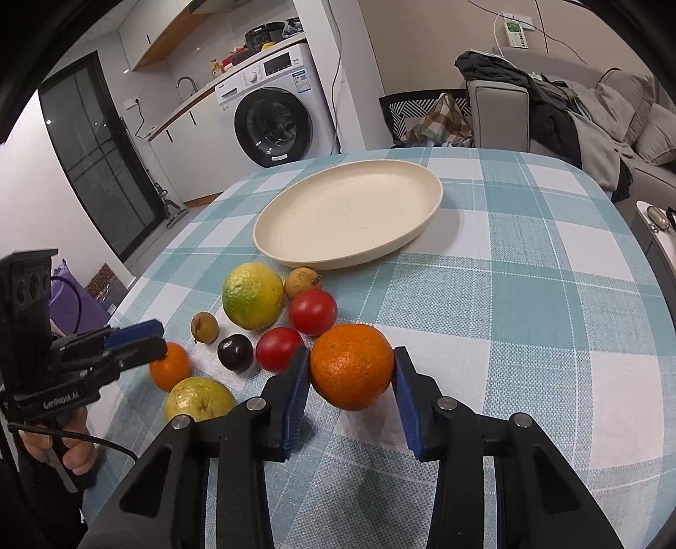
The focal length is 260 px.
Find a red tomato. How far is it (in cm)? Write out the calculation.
Pixel: (313, 309)
Edges: (295, 329), (330, 294)
Apparent span = sqrt((330 - 295)**2 + (329 - 294)**2) = 49 px
Physical span ~ 3.3 cm
Depth = focal length * physical span / apparent span = 260 * 3.3 / 49 = 17.5 cm
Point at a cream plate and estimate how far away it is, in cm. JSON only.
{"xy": [348, 214], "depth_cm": 28.6}
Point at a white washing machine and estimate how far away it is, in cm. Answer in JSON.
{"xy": [275, 109], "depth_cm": 114.7}
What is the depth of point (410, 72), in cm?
124.0
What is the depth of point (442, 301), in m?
0.18
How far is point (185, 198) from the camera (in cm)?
205.3
